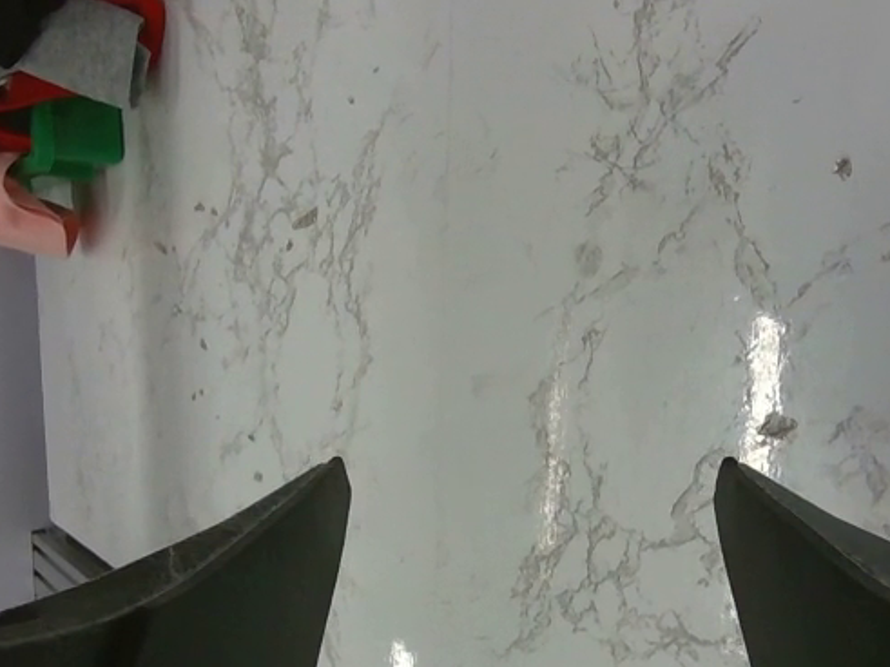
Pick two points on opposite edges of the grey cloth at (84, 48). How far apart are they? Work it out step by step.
Physical size ≈ 6.0 cm
Opposite edges: (71, 90), (100, 0)
Size in pixels = √((100 − 71)² + (90 − 0)²) = 95 px
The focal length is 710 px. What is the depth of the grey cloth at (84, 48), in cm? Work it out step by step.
Depth = focal length × physical size / size in pixels = 710 × 6.0 / 95 = 44.8 cm
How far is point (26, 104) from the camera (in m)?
0.465
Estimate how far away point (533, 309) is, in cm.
29.5
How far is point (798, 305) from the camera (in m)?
0.225
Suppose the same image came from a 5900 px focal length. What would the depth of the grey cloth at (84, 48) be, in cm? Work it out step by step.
Depth = focal length × physical size / size in pixels = 5900 × 6.0 / 95 = 372.6 cm
